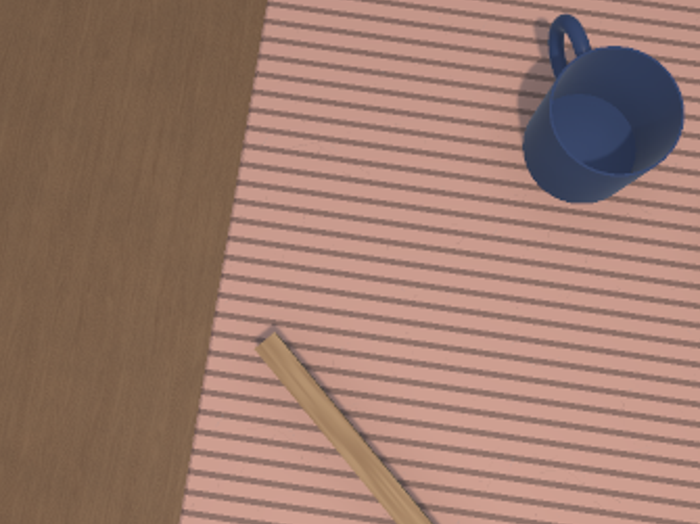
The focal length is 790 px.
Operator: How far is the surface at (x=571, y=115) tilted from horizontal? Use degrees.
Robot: 0°
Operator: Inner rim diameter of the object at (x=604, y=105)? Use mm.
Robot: 75 millimetres
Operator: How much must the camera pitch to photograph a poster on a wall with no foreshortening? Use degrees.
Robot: 82°
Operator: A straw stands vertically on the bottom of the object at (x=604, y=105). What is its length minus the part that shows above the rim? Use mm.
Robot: 72 millimetres
